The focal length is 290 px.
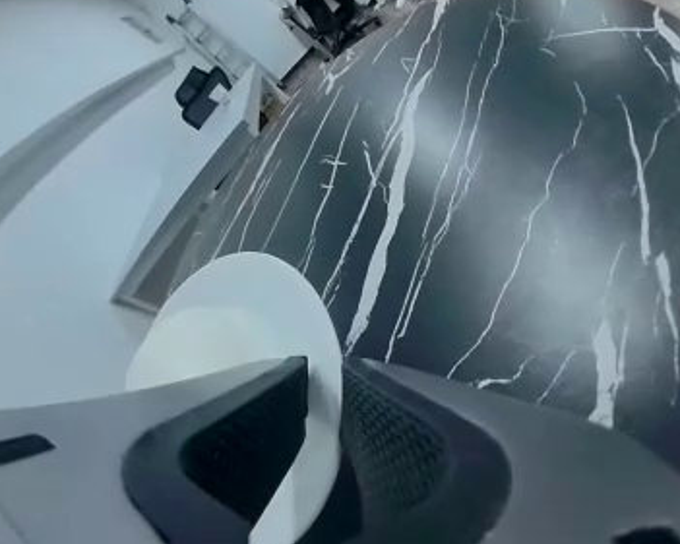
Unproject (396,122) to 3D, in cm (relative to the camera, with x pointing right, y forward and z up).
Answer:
(5.7, 26.0, 14.4)

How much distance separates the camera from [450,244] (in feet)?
0.573

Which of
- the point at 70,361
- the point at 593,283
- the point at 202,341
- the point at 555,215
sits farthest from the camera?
the point at 70,361

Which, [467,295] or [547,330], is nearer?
[547,330]

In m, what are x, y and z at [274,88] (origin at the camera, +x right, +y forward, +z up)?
(-0.357, 1.357, 0.987)

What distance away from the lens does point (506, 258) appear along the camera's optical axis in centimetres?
14.7

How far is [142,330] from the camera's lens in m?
1.145

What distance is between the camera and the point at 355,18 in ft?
6.831

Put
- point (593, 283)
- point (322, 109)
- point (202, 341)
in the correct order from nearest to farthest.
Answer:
point (593, 283) → point (202, 341) → point (322, 109)

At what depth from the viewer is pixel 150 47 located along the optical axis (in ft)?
7.090

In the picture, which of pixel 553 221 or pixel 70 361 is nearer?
pixel 553 221

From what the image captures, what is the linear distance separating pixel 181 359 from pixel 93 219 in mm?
1518

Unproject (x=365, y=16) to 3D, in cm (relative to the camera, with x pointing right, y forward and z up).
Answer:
(28.7, 222.9, 251.4)

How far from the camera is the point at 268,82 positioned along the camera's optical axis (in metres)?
1.325

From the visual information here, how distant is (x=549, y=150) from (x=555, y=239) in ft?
0.196

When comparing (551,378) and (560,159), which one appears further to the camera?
(560,159)

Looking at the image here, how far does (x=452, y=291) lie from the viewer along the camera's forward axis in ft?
0.536

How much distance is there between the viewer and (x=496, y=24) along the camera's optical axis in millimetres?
209

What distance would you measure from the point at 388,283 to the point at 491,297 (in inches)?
2.70

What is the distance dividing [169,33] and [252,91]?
349.7 centimetres

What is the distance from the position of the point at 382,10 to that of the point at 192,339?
3577 millimetres

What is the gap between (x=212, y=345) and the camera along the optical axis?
156 millimetres

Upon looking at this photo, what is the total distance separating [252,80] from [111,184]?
40.86 inches
